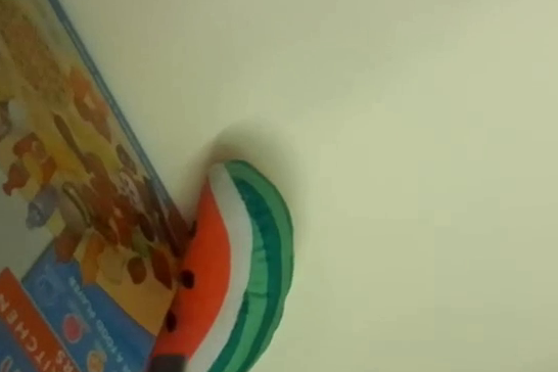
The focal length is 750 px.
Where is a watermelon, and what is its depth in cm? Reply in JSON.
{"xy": [249, 272], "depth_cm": 31.1}
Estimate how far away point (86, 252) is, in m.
0.264
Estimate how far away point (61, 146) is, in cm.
26.9
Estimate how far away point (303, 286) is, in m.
0.357
